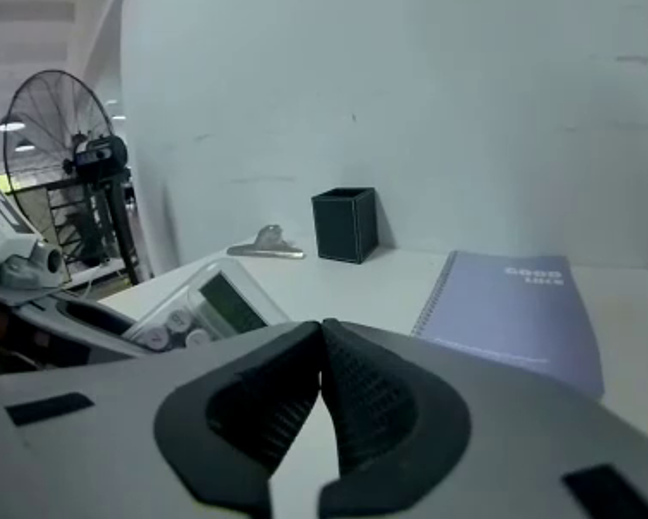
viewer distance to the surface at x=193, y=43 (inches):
25.0
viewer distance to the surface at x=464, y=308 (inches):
12.4
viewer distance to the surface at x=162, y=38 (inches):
28.9
